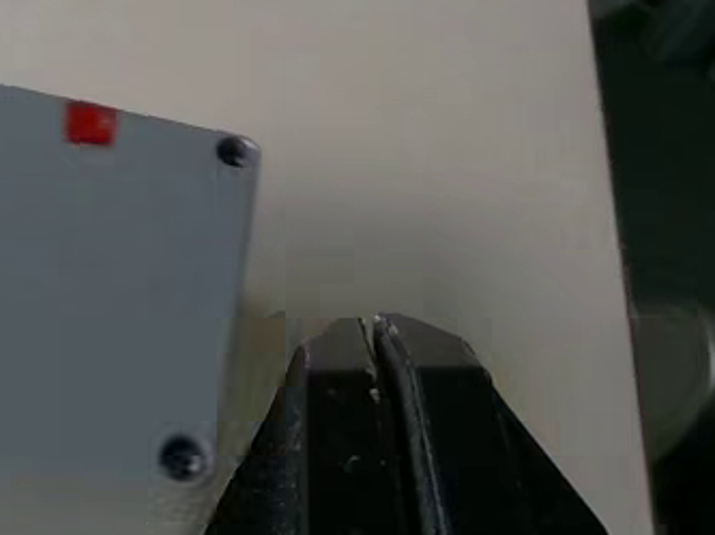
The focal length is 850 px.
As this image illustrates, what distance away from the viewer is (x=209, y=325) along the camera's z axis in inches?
5.41

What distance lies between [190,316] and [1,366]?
0.100 feet

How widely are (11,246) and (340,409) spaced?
0.292ft

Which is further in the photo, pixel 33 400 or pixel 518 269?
pixel 518 269

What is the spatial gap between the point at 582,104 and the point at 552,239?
0.061 m

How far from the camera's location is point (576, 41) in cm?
30.6

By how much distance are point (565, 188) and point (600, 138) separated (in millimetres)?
28

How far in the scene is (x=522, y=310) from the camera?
0.780ft

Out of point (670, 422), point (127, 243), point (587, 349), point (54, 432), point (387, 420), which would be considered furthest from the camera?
point (670, 422)

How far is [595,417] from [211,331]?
5.05 inches

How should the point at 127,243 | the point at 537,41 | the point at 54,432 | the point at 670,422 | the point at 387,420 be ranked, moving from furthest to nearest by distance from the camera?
1. the point at 670,422
2. the point at 537,41
3. the point at 127,243
4. the point at 54,432
5. the point at 387,420

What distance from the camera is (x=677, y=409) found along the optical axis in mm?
362

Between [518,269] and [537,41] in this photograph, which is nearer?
[518,269]

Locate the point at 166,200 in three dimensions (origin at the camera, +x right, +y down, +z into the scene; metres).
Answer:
(-0.035, -0.012, 0.151)

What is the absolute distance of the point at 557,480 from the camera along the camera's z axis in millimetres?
70

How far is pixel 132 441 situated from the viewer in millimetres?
124

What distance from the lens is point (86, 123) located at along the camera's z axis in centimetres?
15.7

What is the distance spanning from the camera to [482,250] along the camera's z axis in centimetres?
24.4

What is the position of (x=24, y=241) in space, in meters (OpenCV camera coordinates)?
(-0.056, -0.004, 0.139)

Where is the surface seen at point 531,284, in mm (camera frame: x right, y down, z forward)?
(49, 5, 243)

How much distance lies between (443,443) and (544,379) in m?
0.166

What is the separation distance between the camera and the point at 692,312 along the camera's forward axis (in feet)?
1.287
